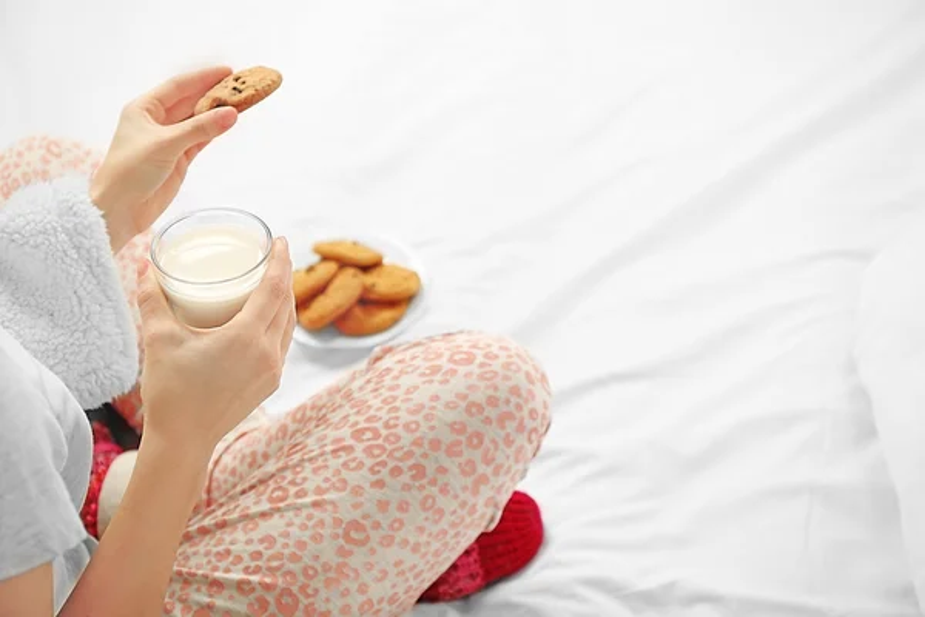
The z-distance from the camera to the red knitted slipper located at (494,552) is 1.43 meters.
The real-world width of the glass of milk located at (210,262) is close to 0.08 meters.
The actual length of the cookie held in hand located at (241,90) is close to 0.07 meters.
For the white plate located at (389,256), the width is 0.15 meters.
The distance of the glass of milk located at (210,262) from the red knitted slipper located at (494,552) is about 0.36 meters.
